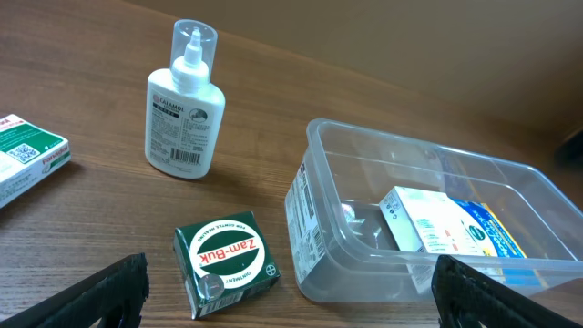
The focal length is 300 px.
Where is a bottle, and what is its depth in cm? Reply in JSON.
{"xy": [185, 100], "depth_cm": 22.5}
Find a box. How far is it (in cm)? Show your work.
Location: (230, 270)
Endpoints: (182, 274), (269, 251)
Span in pixels = sqrt((269 - 182)**2 + (274 - 251)**2) = 90 px
True span ~ 6.4 cm
Distance = focal length * true span / span in pixels = 300 * 6.4 / 90 = 21.3 cm
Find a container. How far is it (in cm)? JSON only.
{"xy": [361, 160], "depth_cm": 29.8}
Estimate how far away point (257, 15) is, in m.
0.54
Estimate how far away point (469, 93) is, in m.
0.71
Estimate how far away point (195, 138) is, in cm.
24.9
